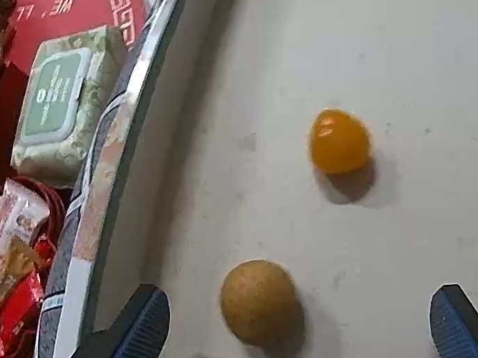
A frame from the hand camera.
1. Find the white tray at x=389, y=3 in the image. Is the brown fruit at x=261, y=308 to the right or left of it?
left
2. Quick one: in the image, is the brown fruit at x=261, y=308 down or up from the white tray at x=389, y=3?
down
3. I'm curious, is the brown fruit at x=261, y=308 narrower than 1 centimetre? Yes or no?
no
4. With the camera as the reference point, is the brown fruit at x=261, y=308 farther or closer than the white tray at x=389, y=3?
closer
